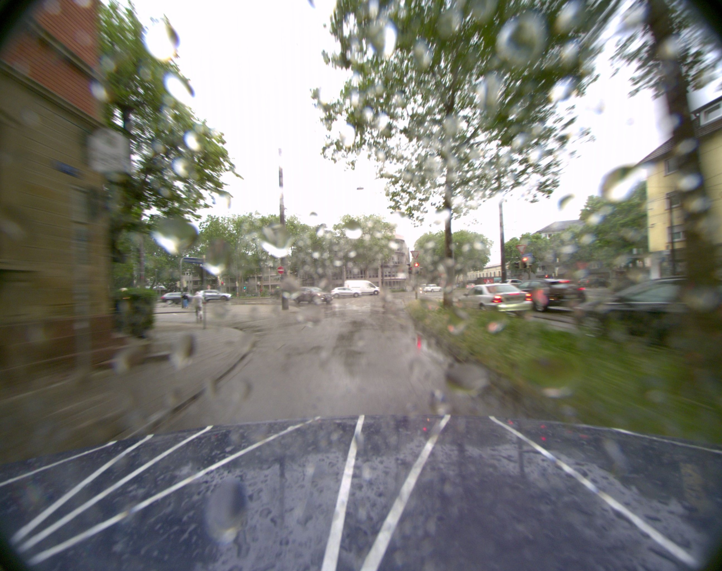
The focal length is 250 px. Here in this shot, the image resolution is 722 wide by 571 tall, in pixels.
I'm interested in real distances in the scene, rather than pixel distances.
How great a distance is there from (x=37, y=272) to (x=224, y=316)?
13996mm

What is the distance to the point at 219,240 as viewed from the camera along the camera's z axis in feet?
184

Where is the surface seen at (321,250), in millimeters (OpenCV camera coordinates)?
(-10337, -9539, 63619)

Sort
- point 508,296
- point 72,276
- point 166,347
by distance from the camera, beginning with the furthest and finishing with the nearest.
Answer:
point 508,296, point 166,347, point 72,276

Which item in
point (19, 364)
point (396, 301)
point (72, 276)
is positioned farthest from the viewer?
point (396, 301)

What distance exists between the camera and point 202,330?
11680 millimetres

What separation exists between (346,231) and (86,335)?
57379mm

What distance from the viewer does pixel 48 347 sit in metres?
3.95

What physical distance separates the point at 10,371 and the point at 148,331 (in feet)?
14.8

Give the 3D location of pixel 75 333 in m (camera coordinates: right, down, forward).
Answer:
(-4.70, 0.74, 4.15)

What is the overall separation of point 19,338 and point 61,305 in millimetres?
686

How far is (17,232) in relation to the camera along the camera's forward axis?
370cm

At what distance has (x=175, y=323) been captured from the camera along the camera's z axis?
15550mm

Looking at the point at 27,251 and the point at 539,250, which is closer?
the point at 27,251

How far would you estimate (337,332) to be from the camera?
931cm

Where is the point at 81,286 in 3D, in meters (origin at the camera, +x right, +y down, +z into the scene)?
(-4.96, -0.03, 4.48)

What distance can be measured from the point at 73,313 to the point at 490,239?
88.5 metres

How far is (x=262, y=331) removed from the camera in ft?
34.8

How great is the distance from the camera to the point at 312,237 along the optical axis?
66356 millimetres

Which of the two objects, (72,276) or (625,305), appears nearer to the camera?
(72,276)

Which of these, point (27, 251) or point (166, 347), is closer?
point (27, 251)

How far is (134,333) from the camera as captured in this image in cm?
744

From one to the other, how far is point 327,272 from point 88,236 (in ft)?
232
